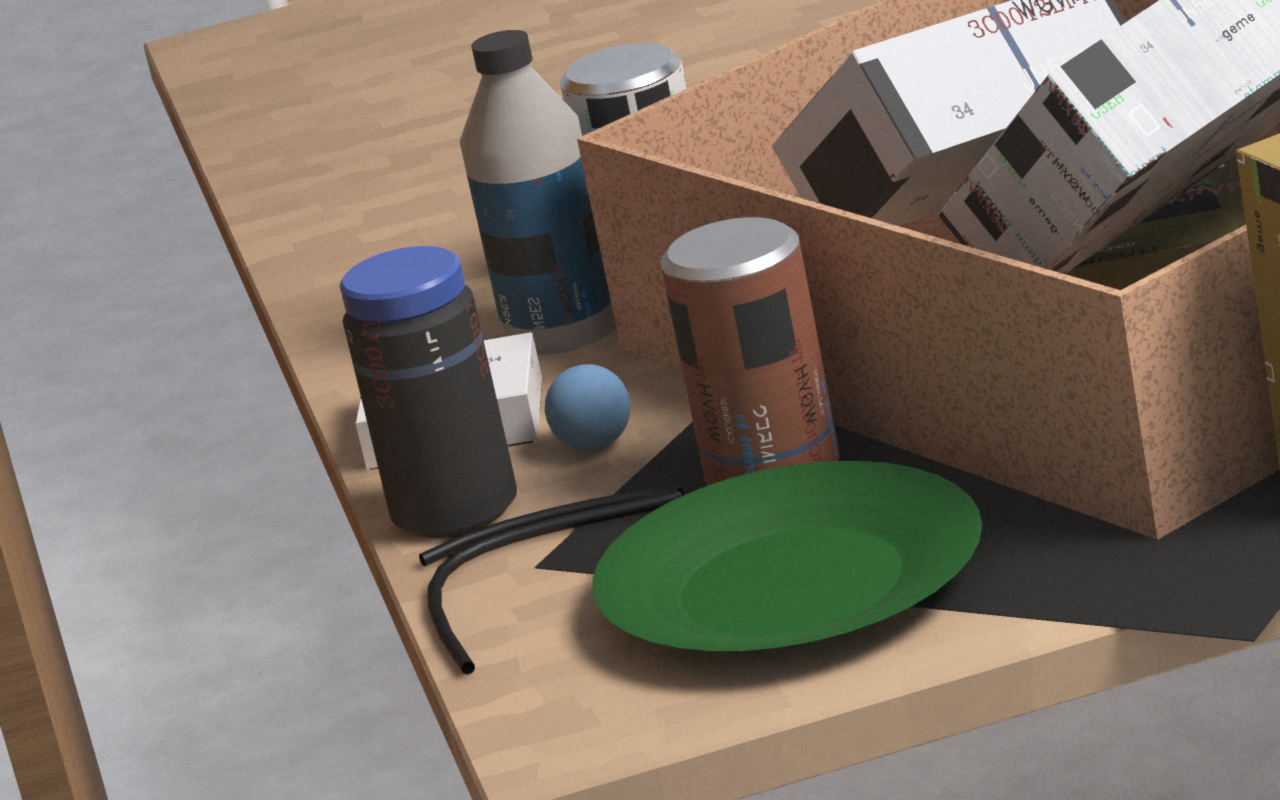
1. Can you see whether the bottle at (533, 202) or the surface at (1223, 267) is farther from the camera?
The bottle at (533, 202)
2. Need depth of the box at (930, 105) from the camera.
About 1.95 m
3. Which lies at the greater depth: the can at (748, 347) or the surface at (331, 306)?
The surface at (331, 306)
4. What's the depth to the plate at (786, 555)?
About 1.80 m
